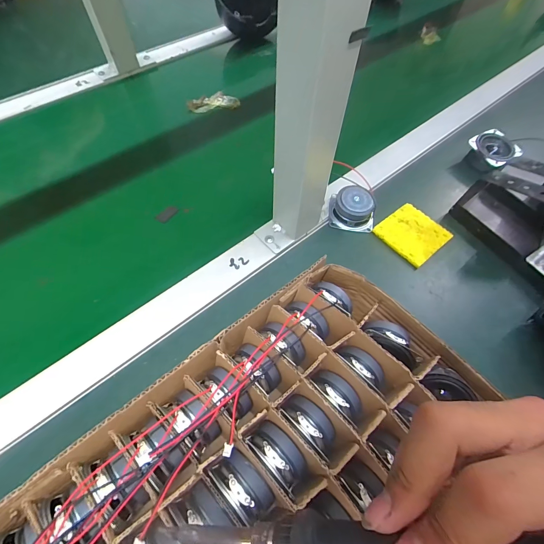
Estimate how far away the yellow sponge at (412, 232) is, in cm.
34.3
